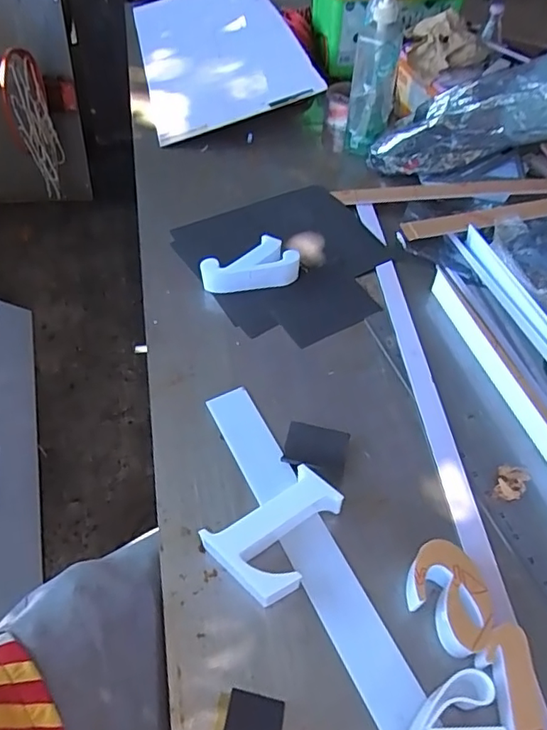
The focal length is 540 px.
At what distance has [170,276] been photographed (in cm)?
81.2

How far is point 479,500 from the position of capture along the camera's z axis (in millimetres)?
593

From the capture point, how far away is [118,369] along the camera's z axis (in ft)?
5.644

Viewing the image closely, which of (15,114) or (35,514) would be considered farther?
(15,114)

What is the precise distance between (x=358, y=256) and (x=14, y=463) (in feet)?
3.737

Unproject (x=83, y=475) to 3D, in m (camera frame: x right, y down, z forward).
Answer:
(-0.518, 0.300, 1.509)

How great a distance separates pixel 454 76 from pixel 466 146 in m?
0.127

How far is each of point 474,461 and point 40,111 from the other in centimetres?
205.6

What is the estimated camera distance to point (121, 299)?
1.823 m

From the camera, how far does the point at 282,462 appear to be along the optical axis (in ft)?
2.008

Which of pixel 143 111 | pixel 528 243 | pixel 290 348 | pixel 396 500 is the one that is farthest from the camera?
pixel 143 111

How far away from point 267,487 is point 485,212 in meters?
0.566

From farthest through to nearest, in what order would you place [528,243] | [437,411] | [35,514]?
[35,514] → [528,243] → [437,411]

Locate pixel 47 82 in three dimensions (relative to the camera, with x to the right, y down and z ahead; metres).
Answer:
(-0.917, -1.146, 2.188)

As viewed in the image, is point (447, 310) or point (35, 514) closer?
point (447, 310)

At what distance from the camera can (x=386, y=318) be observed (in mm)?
758

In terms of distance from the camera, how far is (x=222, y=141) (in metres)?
1.015

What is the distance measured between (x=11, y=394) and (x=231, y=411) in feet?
3.955

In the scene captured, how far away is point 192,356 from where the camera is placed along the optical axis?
727 millimetres

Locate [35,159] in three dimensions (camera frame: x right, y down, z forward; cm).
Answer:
(-83.7, -72.1, 190.2)

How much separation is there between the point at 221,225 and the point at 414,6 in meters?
0.635

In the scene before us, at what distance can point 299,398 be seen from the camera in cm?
67.2

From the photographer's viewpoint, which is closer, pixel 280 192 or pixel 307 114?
pixel 280 192
